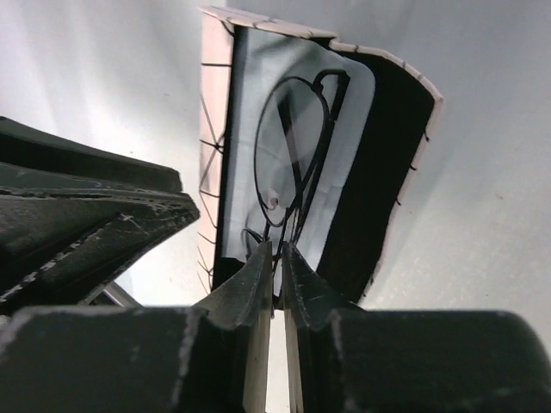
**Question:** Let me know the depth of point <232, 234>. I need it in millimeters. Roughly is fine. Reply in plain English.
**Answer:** Somewhere near 214 mm.

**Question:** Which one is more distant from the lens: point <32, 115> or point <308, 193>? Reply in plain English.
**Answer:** Point <32, 115>, it's more distant.

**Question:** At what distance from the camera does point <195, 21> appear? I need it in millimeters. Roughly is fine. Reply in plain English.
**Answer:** Looks like 162 mm.

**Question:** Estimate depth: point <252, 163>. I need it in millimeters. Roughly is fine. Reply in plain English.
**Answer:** It's roughly 181 mm from the lens.

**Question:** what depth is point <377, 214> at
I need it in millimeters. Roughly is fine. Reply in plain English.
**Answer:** Approximately 115 mm.

